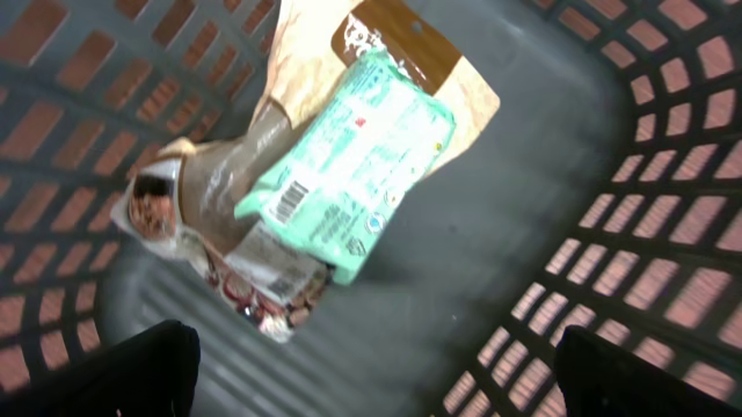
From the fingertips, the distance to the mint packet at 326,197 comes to 125 millimetres.
